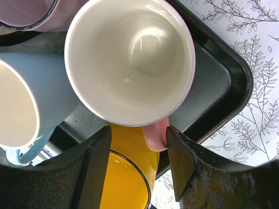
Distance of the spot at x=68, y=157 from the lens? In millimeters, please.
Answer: 82 millimeters.
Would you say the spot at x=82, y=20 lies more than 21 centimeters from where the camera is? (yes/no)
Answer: No.
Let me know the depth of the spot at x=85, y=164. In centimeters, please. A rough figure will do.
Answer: 8 centimeters.
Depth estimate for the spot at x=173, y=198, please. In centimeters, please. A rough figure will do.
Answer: 26 centimeters.
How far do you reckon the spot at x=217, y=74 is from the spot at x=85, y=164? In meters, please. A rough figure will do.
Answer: 0.17 meters.
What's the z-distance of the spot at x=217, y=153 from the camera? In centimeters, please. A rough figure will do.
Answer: 22 centimeters.
